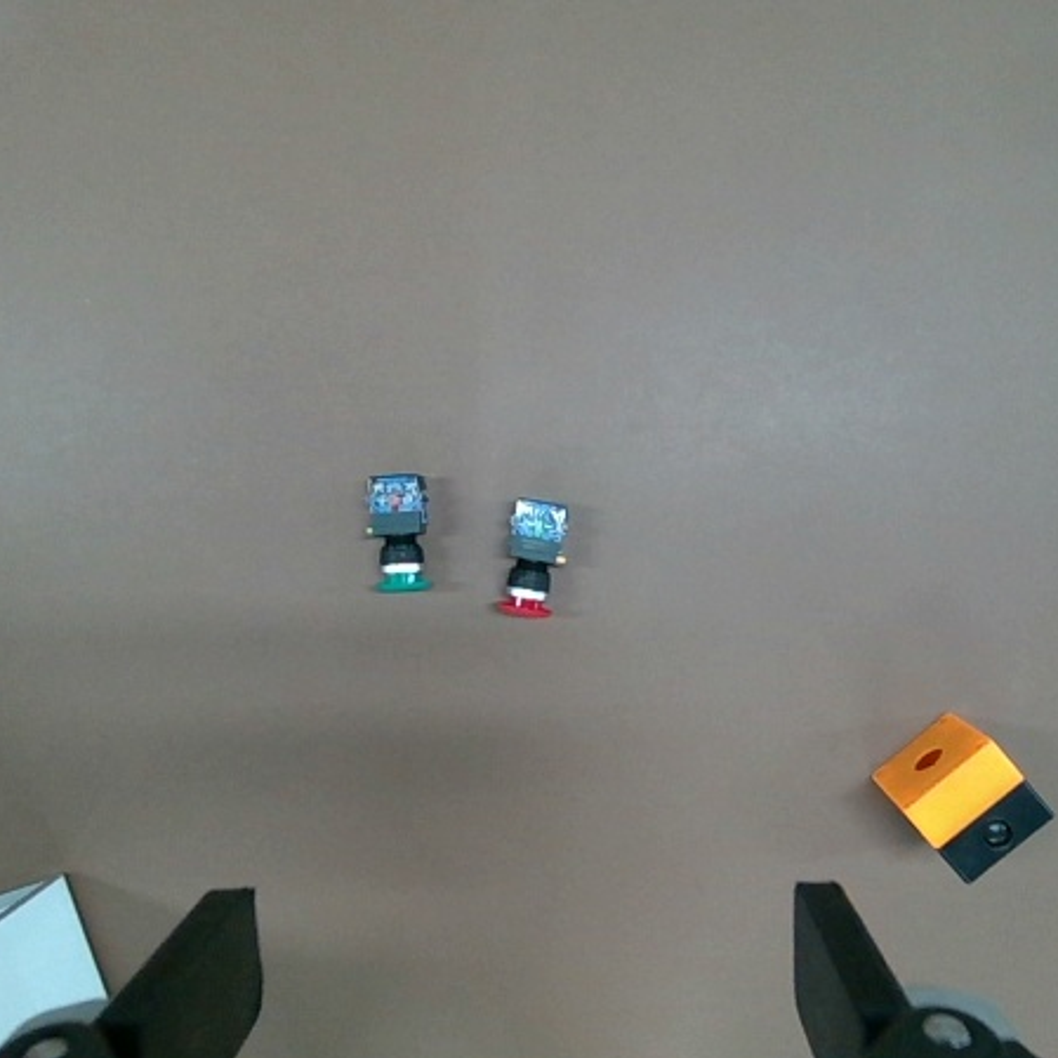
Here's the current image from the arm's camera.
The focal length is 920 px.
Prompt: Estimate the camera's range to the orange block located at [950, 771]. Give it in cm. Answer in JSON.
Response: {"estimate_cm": 56.7}

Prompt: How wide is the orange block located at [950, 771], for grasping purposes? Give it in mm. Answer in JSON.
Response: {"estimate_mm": 70}

